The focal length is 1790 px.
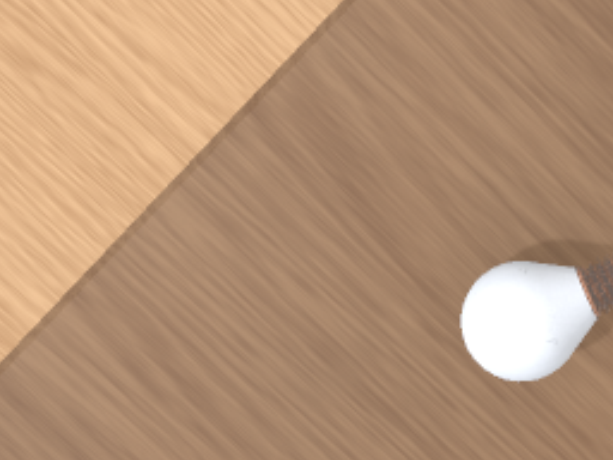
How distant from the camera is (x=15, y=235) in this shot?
1.208 meters

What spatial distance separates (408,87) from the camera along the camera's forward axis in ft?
1.275

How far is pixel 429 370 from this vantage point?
401mm

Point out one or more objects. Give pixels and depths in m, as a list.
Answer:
- bulb [539, 312]: 0.371 m

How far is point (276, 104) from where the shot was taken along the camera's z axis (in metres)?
0.392
